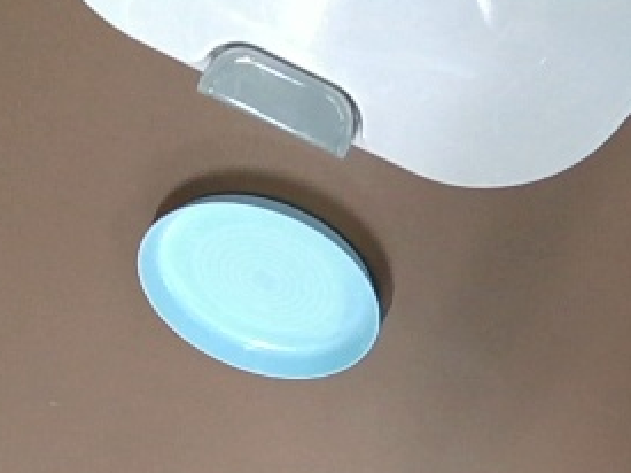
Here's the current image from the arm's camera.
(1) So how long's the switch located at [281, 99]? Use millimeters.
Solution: 65 mm, roughly.
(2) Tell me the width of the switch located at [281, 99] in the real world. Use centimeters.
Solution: The switch located at [281, 99]: about 2.4 cm.
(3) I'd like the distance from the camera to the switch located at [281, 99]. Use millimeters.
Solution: 356 mm from the camera.
